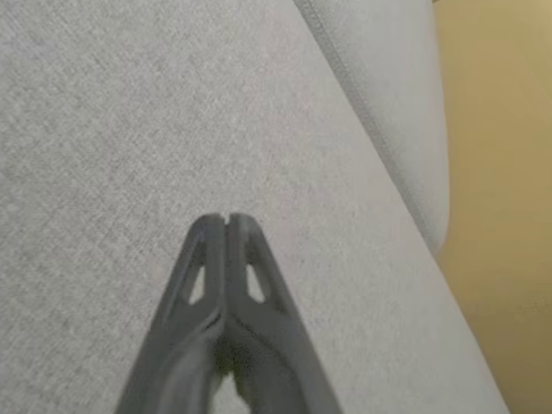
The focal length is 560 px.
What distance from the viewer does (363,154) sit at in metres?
0.422

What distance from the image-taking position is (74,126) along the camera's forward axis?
0.550 ft

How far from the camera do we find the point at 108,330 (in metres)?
0.162

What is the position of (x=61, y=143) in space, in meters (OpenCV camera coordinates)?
(-0.064, -0.019, 0.161)

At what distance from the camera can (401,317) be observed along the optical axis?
365 millimetres

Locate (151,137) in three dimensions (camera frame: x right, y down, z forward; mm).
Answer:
(-45, -25, 197)

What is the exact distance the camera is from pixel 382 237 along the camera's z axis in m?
0.382

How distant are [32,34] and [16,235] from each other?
6.4 centimetres

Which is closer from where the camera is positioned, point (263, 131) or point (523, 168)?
point (263, 131)

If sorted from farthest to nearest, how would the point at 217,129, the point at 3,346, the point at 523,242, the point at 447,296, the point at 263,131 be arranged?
the point at 523,242, the point at 447,296, the point at 263,131, the point at 217,129, the point at 3,346

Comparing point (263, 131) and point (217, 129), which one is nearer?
point (217, 129)

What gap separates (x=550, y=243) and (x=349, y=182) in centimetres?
56.5

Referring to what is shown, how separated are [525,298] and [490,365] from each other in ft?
0.385

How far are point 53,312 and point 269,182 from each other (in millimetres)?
135

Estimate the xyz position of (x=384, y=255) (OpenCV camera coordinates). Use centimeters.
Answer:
(7.0, 3.2, 37.4)

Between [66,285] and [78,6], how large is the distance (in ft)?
0.315

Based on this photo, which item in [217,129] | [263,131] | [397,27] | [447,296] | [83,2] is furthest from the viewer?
[397,27]

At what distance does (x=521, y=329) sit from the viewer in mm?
785

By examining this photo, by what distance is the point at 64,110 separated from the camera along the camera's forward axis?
165 millimetres

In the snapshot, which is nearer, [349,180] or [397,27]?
[349,180]

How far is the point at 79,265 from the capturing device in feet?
0.518

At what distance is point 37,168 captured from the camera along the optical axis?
6.00 inches
